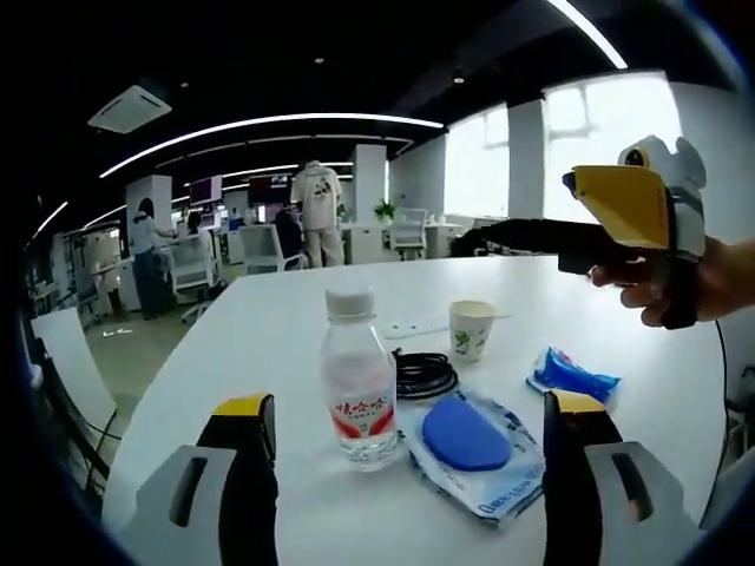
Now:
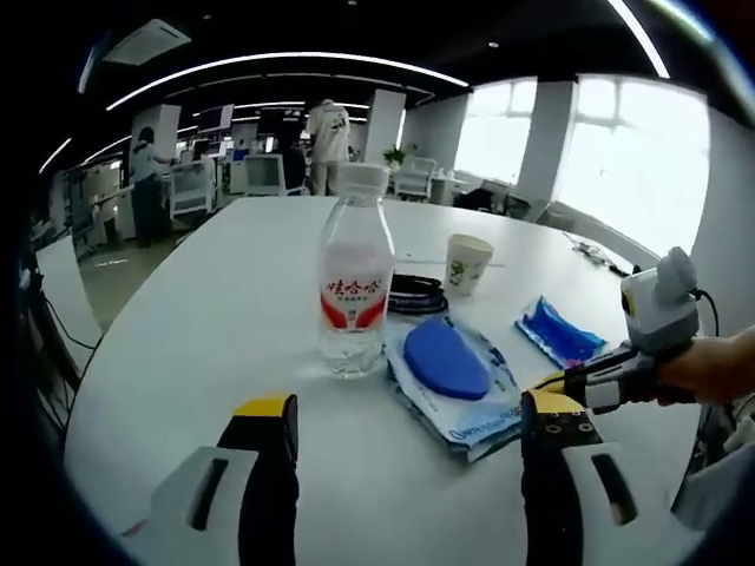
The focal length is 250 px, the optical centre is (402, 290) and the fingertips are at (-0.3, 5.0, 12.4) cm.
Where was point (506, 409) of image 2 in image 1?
[530, 469]
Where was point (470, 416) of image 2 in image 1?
[495, 486]
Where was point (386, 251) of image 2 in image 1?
[384, 368]
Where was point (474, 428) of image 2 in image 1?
[502, 498]
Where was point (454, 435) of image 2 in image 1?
[483, 509]
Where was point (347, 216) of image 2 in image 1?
[342, 336]
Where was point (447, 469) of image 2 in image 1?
[479, 540]
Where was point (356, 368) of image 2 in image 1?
[378, 459]
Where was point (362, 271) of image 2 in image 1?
[366, 392]
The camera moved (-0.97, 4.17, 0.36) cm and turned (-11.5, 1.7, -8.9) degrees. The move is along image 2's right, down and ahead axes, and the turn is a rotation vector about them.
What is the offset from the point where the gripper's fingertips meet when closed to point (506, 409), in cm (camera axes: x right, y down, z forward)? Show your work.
Match in image 1: (530, 469)
Lens distortion: too large to triangulate
Depth ≈ 19.6 cm
Right of the camera ≈ 9.5 cm
Down from the camera ≈ 10.9 cm
Offset = (right, down, depth) - fingertips = (9.5, 10.9, 19.6) - (-0.3, 5.0, 12.4) = (9.8, 5.9, 7.2) cm
Is that point where the fingertips would close? no
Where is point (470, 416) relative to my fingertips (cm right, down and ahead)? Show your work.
Match in image 1: (495, 486)
Lens distortion: too large to triangulate
Depth ≈ 18.7 cm
Right of the camera ≈ 5.7 cm
Down from the camera ≈ 10.7 cm
Offset = (right, down, depth) - fingertips = (5.7, 10.7, 18.7) - (-0.3, 5.0, 12.4) = (6.0, 5.7, 6.3) cm
Is that point where the fingertips would close? no
